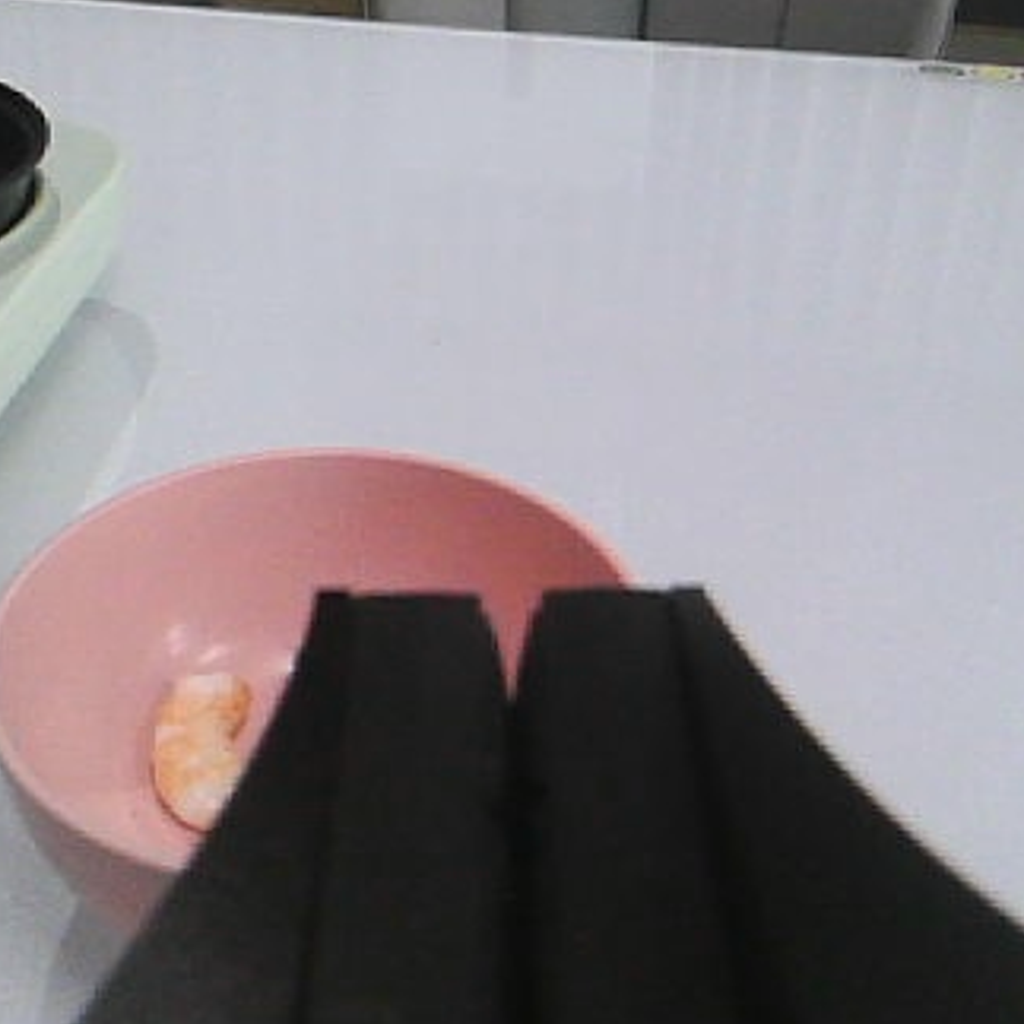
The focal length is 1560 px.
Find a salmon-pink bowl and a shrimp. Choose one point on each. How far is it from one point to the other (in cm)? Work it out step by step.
Salmon-pink bowl: at (115, 622), depth ≈ 34.7 cm
Shrimp: at (201, 743), depth ≈ 34.6 cm
Offset across the image ≈ 3.3 cm
Depth offset = 34.7 - 34.6 = 0.1 cm
Total distance = sqrt(offset across the image^2 + depth offset^2) = sqrt(3.3^2 + 0.1^2) = 3.3 cm
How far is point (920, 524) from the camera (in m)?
0.479
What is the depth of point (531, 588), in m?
0.363
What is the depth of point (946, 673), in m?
0.414
